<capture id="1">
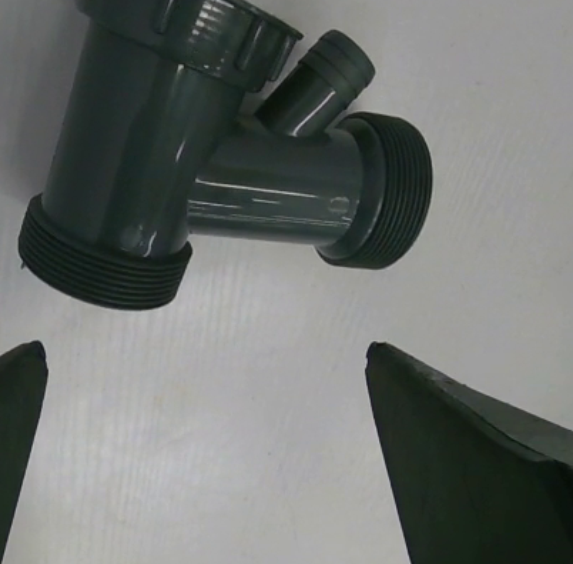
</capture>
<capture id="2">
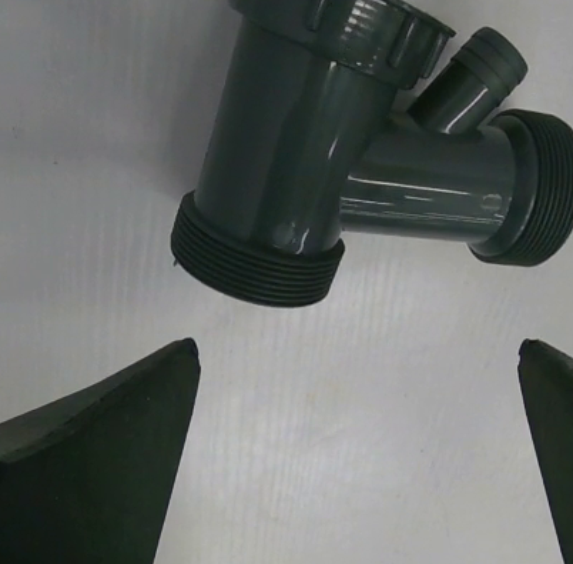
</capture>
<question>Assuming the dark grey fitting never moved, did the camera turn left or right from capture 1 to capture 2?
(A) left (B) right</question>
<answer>(A) left</answer>
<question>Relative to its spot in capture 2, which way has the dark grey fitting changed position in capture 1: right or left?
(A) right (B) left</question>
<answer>(B) left</answer>
